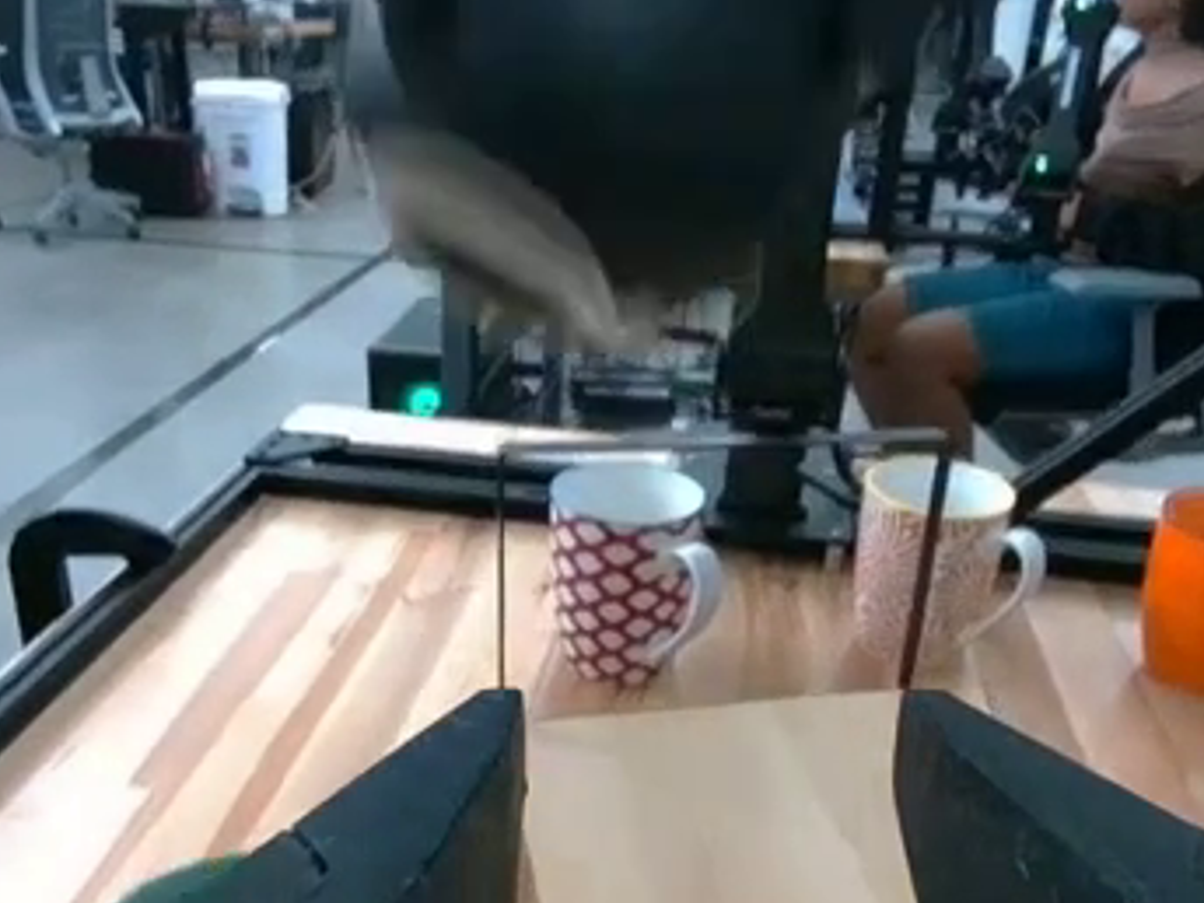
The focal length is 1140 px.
Input: the red-and-white patterned mug at pixel (635, 565) how wide
Output: Roughly 8.9 cm.
